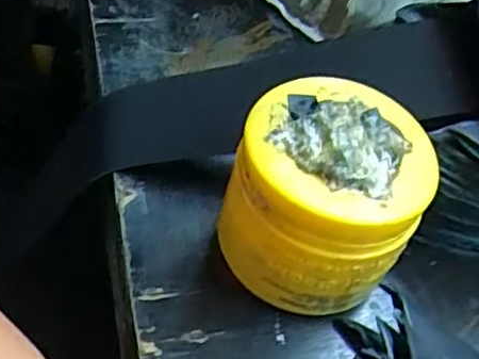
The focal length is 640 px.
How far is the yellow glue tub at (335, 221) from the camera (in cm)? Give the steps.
Endpoints: (324, 75), (324, 315)
True size ≈ 12.4 cm
Size in pixels = 315 − 75 = 240 px
Depth = focal length × true size / size in pixels = 640 × 12.4 / 240 = 33.1 cm
